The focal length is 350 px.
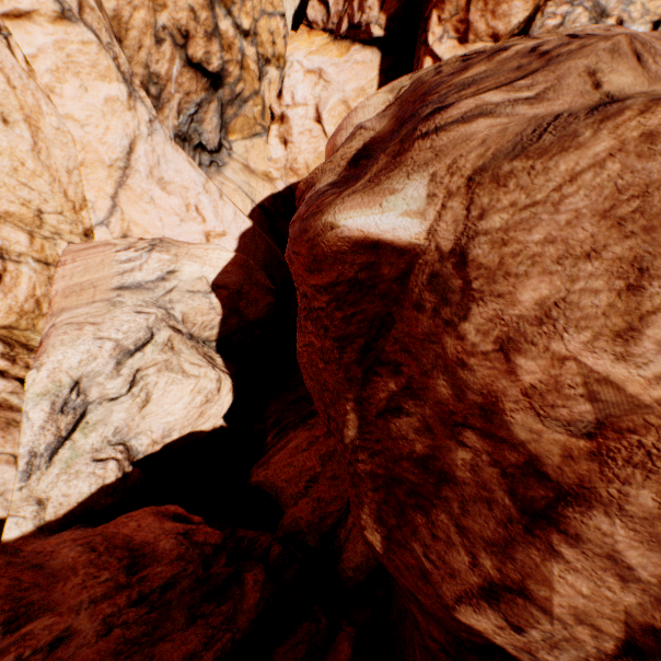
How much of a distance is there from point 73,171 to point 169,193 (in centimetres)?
345

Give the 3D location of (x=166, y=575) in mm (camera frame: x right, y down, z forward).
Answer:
(-3404, 5090, 7133)

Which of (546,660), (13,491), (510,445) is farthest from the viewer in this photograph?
(13,491)

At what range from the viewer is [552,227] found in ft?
12.5

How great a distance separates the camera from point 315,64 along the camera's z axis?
23.4 m

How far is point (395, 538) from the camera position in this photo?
6.13 m

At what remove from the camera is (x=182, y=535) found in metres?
8.18

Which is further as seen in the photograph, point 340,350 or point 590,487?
point 340,350

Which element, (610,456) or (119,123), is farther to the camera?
(119,123)

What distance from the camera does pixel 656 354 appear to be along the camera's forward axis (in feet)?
10.7

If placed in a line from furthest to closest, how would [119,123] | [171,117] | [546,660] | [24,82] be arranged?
[171,117], [119,123], [24,82], [546,660]

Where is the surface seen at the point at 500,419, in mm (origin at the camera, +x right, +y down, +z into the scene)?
(1919, 1012, 3988)

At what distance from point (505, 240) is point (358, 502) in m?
5.45

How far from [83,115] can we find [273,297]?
988 centimetres

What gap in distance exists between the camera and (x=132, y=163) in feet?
46.8

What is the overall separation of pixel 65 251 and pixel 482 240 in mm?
13341

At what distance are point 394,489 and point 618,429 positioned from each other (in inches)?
140

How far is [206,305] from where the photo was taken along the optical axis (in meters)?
12.5

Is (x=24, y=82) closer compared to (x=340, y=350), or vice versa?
(x=340, y=350)

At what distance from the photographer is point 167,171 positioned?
1572 centimetres

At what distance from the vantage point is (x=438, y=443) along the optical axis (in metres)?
4.90

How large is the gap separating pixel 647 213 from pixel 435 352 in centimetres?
247

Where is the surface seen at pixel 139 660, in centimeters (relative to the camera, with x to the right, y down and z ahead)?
(-342, 590, 610)
